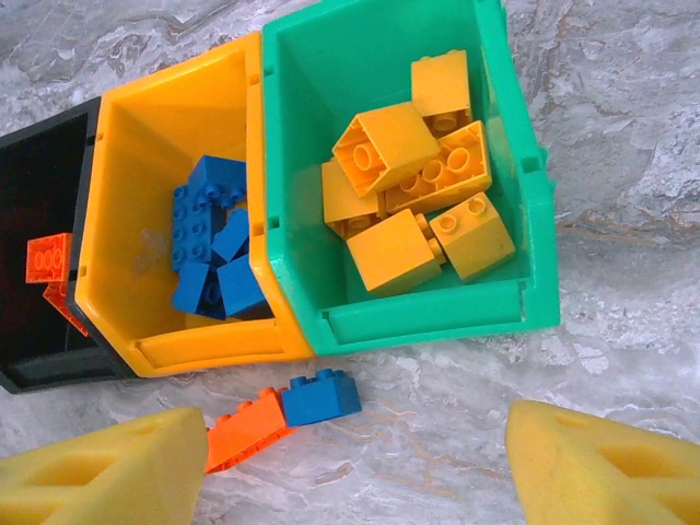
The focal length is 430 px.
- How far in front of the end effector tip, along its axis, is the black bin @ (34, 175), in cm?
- Approx. 26.6 cm.
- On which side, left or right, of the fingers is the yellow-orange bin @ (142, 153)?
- Left.
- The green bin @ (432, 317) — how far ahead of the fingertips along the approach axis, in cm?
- Approx. 10.1 cm.
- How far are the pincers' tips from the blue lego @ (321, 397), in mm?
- Approx. 131 mm.
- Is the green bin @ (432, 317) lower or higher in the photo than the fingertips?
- Higher.
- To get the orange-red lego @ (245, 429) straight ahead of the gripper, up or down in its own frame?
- Down.
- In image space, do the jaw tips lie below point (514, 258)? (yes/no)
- Yes.
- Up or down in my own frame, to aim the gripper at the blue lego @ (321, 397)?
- Down.
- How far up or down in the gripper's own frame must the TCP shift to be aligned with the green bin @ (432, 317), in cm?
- 3.7 cm down.
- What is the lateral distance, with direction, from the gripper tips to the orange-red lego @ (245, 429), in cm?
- 5.8 cm to the left.
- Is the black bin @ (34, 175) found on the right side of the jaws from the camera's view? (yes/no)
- No.
